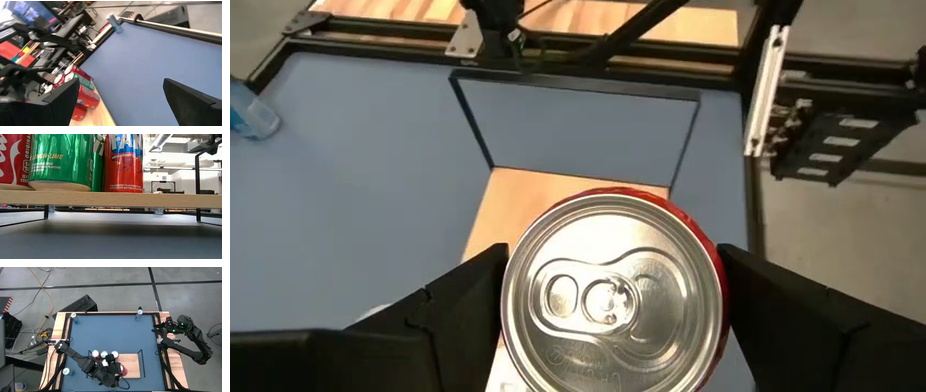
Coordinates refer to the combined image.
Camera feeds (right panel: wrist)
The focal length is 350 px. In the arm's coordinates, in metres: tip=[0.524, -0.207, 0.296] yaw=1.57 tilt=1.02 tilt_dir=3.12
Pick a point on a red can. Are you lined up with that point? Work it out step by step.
Red can: pixel (610, 294)
Spot straight below the gripper: (613, 261)
Error right in the picture ≈ -0.004 m
Error up in the picture ≈ -0.017 m
Picture right, in the arm's axes = (cos(yaw), sin(yaw)) = (cos(1.57), sin(1.57)) = (0.001, 1.000)
Picture up, in the arm's axes = (-sin(yaw), cos(yaw)) = (-1.000, 0.001)
Move = error right × picture right + error up × picture up = -0.004 × (0.001, 1.000) + (-0.017) × (-1.000, 0.001) = (0.017, -0.004) m
New position = tip + move = (0.524, -0.207) + (0.017, -0.004) = (0.541, -0.211) m
Distance to move = √(0.017² + (-0.004)²) = 0.017 m
Lined up (within 0.02 m)? 0.017 < 0.02, so yes
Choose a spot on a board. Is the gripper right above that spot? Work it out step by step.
Board: pixel (555, 186)
Spot straight below the gripper: (613, 261)
Error right in the picture ≈ -0.035 m
Error up in the picture ≈ 0.214 m
Picture right, in the arm's axes = (cos(yaw), sin(yaw)) = (cos(1.57), sin(1.57)) = (0.001, 1.000)
Picture up, in the arm's axes = (-sin(yaw), cos(yaw)) = (-1.000, 0.001)
Move = error right × picture right + error up × picture up = -0.035 × (0.001, 1.000) + 0.214 × (-1.000, 0.001) = (-0.214, -0.035) m
New position = tip + move = (0.524, -0.207) + (-0.214, -0.035) = (0.310, -0.242) m
Distance to move = √((-0.214)² + (-0.035)²) = 0.217 m
Lined up (within 0.02 m)? 0.217 ≥ 0.02, so no
